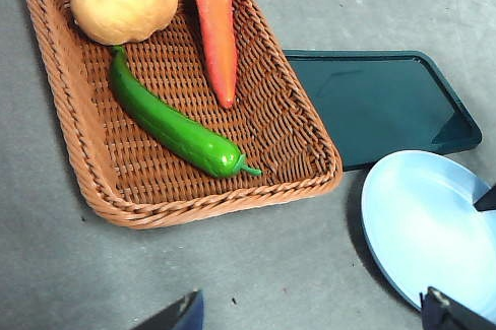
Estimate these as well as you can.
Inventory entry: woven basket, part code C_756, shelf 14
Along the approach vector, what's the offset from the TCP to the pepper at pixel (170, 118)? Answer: 24.5cm
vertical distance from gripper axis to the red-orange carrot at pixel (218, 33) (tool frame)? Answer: up: 7.6cm
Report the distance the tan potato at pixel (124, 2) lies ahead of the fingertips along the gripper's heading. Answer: 30.1cm
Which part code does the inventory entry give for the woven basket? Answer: C_756
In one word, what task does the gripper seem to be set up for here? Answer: Sorting
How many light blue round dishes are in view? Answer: Just one
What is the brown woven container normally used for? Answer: Holding or carrying things
